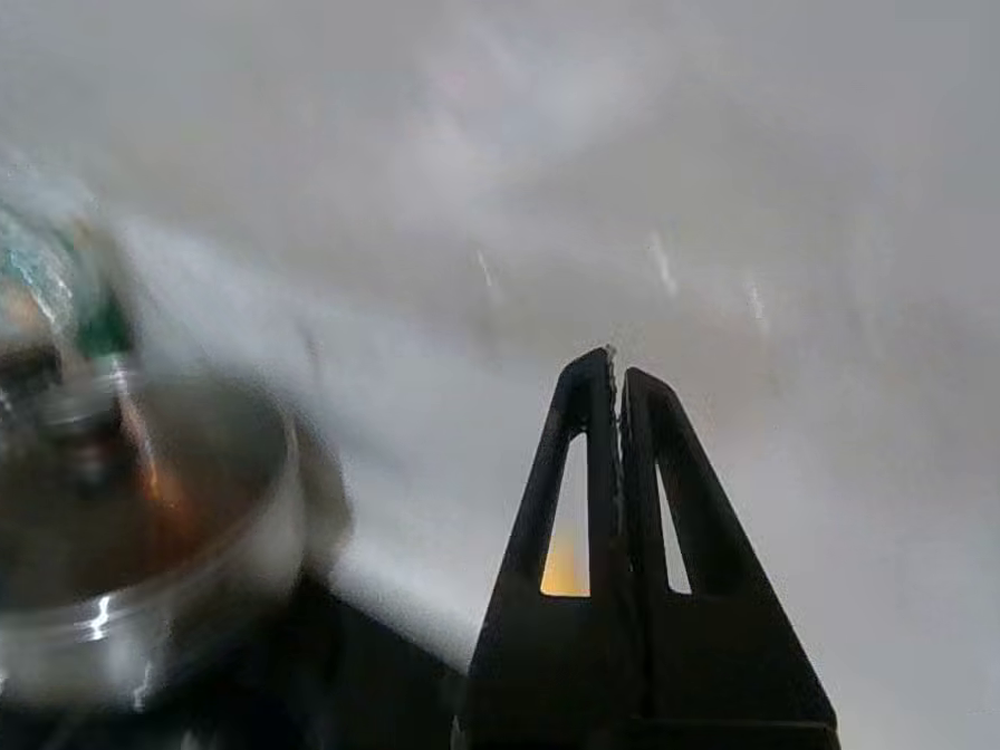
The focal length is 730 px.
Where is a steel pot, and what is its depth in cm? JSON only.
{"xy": [94, 539], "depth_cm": 47.2}
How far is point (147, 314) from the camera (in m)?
0.619
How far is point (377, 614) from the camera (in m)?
0.551
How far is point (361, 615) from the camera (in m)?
0.552
